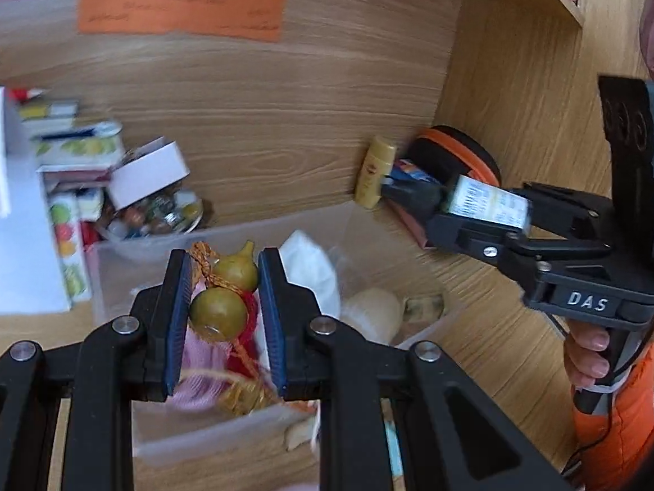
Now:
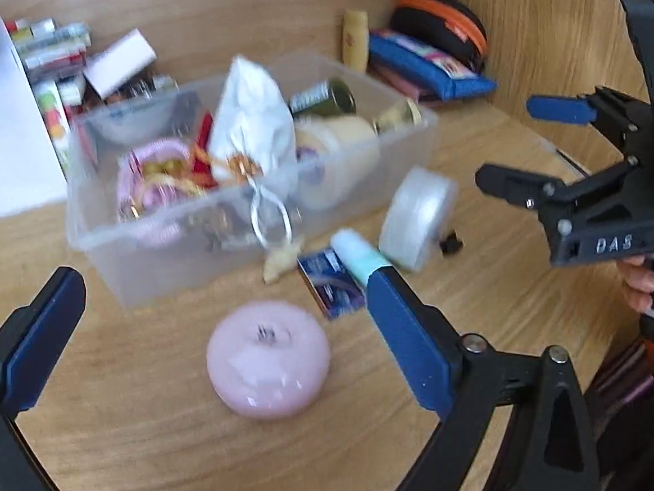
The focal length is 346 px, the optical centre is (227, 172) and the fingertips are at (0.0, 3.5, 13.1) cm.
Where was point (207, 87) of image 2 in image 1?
[242, 231]
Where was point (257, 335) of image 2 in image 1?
out of view
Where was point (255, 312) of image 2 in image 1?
out of view
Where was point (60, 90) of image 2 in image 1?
[78, 204]
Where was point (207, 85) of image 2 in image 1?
[242, 229]
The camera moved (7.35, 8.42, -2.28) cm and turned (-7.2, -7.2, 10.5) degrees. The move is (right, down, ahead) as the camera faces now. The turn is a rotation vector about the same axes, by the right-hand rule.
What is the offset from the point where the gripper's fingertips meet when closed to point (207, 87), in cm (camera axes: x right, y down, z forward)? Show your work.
Match in image 1: (242, 231)
Lens distortion: small
With the camera's turn undone = (242, 231) rotated by (7.2, 7.2, -10.5) degrees = (292, 180)
Shift in y = 180 − 87 = 93 px
Pixels from centre = 180 − 172 = 8 px
Depth = (focal length × move down − pixels from centre × move ahead) ÷ shift = (346 × 8.42 − 8 × (-2.28)) ÷ 93 = (2913.32 − (-18.24)) ÷ 93 = 2931.56 ÷ 93 = 31.5 cm
Right of the camera ≈ -1.8 cm
Down from the camera ≈ -7.9 cm
Offset = (right, down, depth) − fingertips = (-1.8, -7.9, 31.5) − (0.0, 3.5, 13.1) = (-1.8, -11.4, 18.4) cm
Would closing now pinch that exact spot? no
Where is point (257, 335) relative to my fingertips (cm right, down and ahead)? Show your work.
Match in image 1: out of view, so can't triangulate
Estimated depth ≈ 14.8 cm
Right of the camera ≈ 1.4 cm
Down from the camera ≈ 7.6 cm
Offset = (right, down, depth) − fingertips = (1.4, 7.6, 14.8) − (0.0, 3.5, 13.1) = (1.4, 4.1, 1.7) cm
Would closing now pinch that exact spot? no
